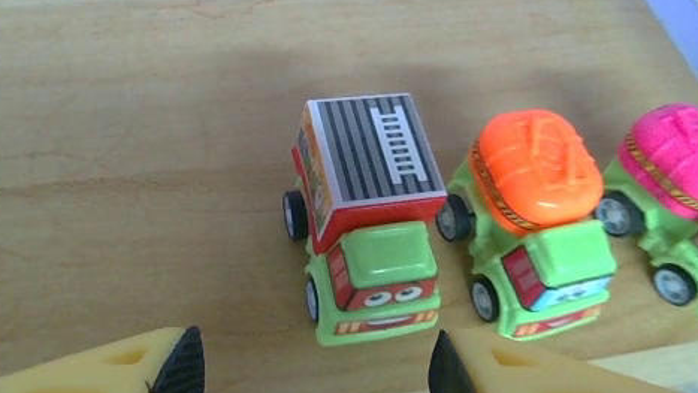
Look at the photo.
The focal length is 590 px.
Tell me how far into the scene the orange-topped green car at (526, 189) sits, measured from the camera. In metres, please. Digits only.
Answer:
0.133
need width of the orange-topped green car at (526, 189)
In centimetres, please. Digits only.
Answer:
3.6
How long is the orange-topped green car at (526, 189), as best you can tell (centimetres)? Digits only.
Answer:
5.4
